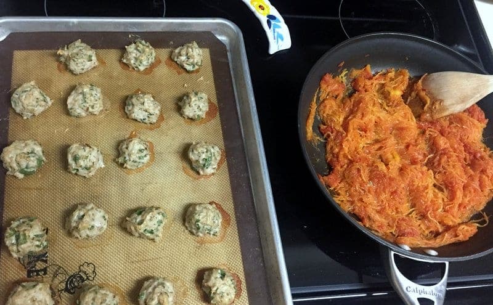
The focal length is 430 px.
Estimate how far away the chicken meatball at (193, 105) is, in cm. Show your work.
Opposite edges: (178, 105), (209, 105)
Physical span ~ 4.0 cm
Span in pixels = 209 - 178 = 31 px
Depth = focal length * physical span / span in pixels = 430 * 4.0 / 31 = 55.5 cm
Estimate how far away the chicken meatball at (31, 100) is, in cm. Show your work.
Opposite edges: (16, 88), (40, 113)
Physical span ~ 4.2 cm
Span in pixels = sqrt((40 - 16)**2 + (113 - 88)**2) = 35 px
Depth = focal length * physical span / span in pixels = 430 * 4.2 / 35 = 51.6 cm
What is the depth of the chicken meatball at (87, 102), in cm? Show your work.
Opposite edges: (66, 100), (103, 100)
Physical span ~ 4.5 cm
Span in pixels = 103 - 66 = 37 px
Depth = focal length * physical span / span in pixels = 430 * 4.5 / 37 = 52.3 cm
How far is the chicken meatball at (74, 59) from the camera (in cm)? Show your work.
Opposite edges: (63, 63), (94, 49)
Physical span ~ 4.3 cm
Span in pixels = sqrt((94 - 63)**2 + (63 - 49)**2) = 34 px
Depth = focal length * physical span / span in pixels = 430 * 4.3 / 34 = 54.4 cm
